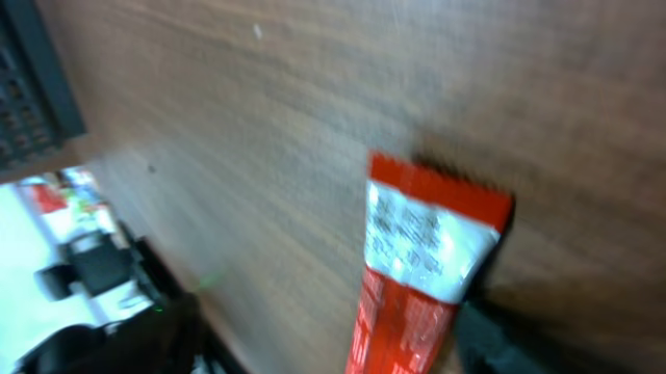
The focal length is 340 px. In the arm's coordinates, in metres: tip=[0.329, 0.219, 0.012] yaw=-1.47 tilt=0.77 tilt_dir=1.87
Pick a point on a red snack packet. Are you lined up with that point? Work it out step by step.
Red snack packet: at (438, 217)
Going straight down, the gripper lands at: (363, 279)
Gap right in the picture ≈ 0.017 m
Gap up in the picture ≈ 0.031 m
Picture right, in the arm's axes = (cos(yaw), sin(yaw)) = (cos(-1.47), sin(-1.47)) = (0.101, -0.995)
Picture up, in the arm's axes = (-sin(yaw), cos(yaw)) = (0.995, 0.101)
Move = gap right × picture right + gap up × picture up = 0.017 × (0.101, -0.995) + 0.031 × (0.995, 0.101) = (0.033, -0.014) m
Goal = tip + move = (0.329, 0.219) + (0.033, -0.014) = (0.362, 0.205) m
Length of the move = √(0.033² + (-0.014)²) = 0.036 m
Lined up (within 0.02 m)? 0.036 ≥ 0.02, so no
